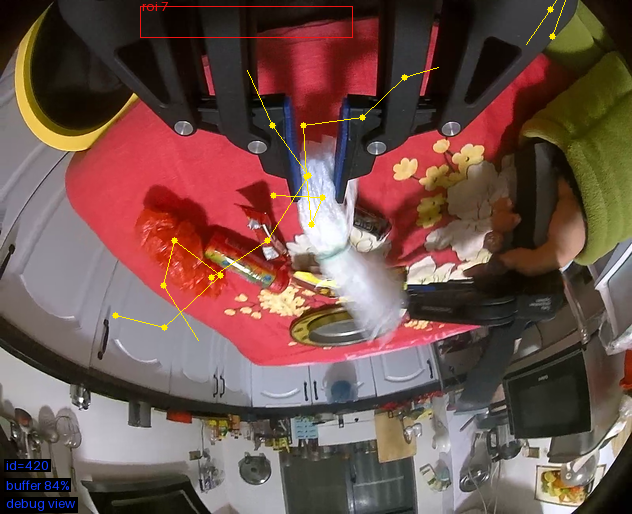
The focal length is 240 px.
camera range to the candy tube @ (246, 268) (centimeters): 22.0
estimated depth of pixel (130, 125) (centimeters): 12.6
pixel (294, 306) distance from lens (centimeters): 34.8
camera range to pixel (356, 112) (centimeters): 6.4
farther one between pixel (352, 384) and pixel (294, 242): pixel (352, 384)
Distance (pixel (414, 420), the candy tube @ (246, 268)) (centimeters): 189.2
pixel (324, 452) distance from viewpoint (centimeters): 154.4
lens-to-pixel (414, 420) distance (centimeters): 140.5
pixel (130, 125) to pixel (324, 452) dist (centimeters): 227.7
